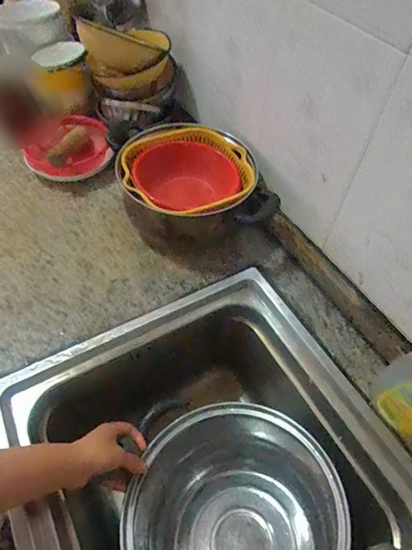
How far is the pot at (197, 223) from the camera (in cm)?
66.3
